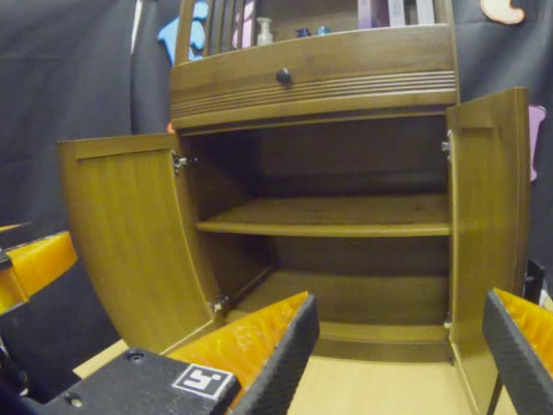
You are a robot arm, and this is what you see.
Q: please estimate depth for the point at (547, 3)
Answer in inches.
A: approx. 25.0 in
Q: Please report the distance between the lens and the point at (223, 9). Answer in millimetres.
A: approx. 777 mm
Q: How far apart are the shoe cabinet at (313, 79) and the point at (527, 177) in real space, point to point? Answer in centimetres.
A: approx. 41.7 cm
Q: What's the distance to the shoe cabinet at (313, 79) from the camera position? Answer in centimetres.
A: approx. 51.6 cm
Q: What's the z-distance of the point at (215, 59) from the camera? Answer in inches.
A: approx. 23.7 in
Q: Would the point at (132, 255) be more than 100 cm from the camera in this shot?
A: no
